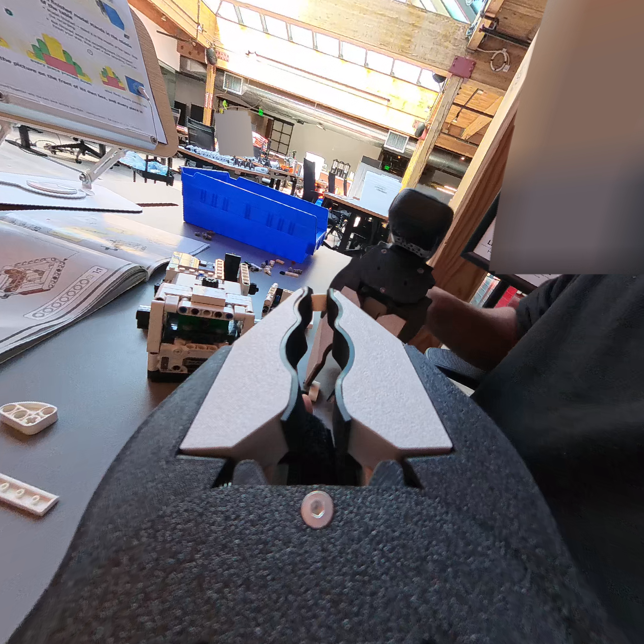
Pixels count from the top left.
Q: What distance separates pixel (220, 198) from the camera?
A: Approx. 53.1 centimeters
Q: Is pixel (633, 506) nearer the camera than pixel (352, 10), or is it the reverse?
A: Pixel (633, 506)
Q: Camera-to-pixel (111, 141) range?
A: Approx. 42.8 centimeters
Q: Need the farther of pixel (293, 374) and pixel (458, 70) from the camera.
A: Pixel (458, 70)
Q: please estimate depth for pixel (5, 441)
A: Approx. 14.6 centimeters
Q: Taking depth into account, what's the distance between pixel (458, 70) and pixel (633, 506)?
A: Approx. 571.1 centimeters
